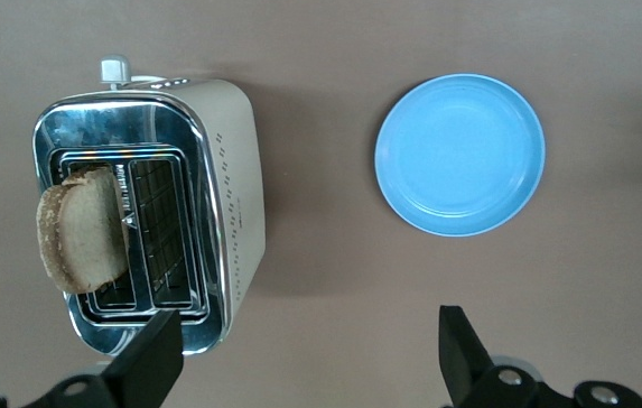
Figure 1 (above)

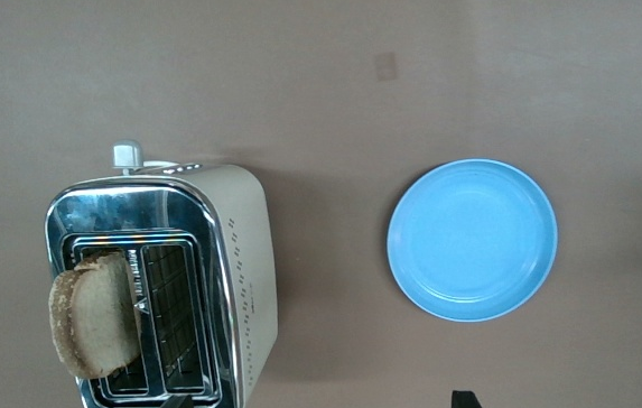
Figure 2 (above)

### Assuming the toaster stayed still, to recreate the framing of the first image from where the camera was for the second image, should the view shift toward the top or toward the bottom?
toward the bottom

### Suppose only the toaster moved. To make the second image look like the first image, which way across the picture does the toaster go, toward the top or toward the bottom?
toward the top

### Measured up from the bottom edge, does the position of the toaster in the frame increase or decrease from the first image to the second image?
decrease

